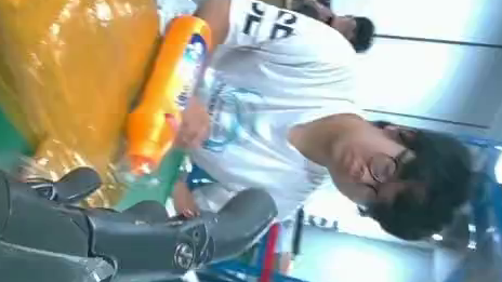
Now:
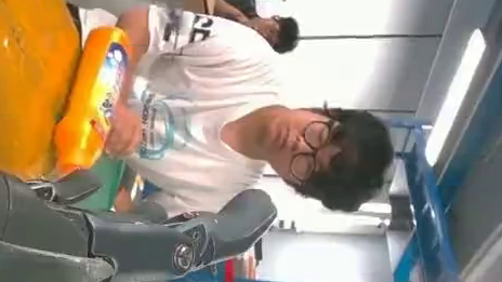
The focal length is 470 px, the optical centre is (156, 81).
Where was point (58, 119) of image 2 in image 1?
[132, 107]
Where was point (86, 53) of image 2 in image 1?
[166, 41]
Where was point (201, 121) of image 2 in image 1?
[269, 119]
